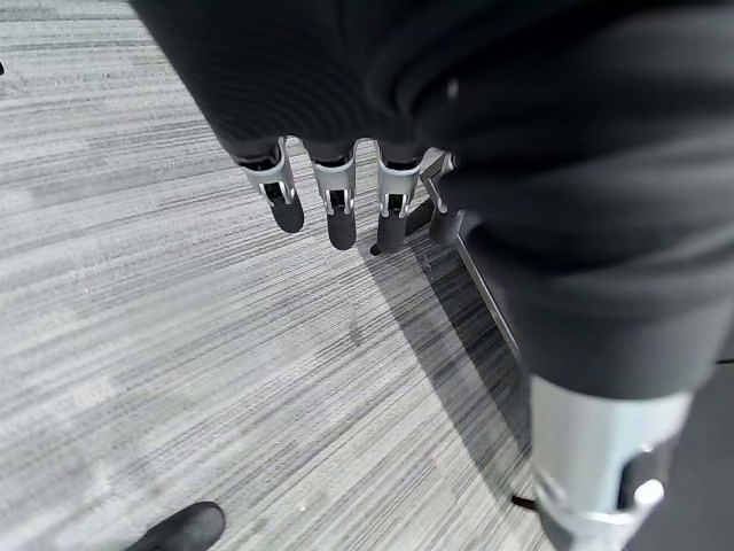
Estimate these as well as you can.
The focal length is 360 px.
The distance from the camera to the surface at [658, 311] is 61 mm.
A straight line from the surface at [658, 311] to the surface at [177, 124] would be 741 mm long.
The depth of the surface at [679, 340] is 65 mm.
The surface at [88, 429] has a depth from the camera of 467 mm.
